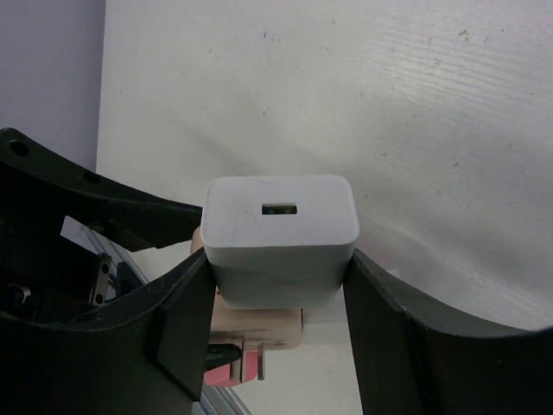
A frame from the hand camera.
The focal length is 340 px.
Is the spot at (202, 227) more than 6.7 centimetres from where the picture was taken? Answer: yes
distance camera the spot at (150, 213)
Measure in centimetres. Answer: approx. 18.7 centimetres
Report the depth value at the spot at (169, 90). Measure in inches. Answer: approx. 15.3 inches
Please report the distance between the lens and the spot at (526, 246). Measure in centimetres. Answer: approx. 17.1 centimetres
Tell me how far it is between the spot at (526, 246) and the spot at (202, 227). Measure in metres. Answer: approx. 0.161 metres
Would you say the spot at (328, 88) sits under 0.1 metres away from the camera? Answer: no
